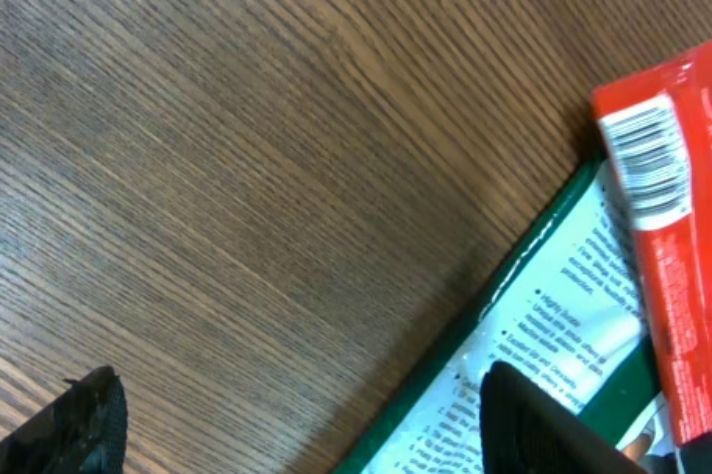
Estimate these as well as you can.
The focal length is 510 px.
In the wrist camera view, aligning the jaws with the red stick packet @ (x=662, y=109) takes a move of 0.09 meters to the right and 0.04 meters up.
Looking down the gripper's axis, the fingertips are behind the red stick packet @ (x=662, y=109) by 0.05 meters.
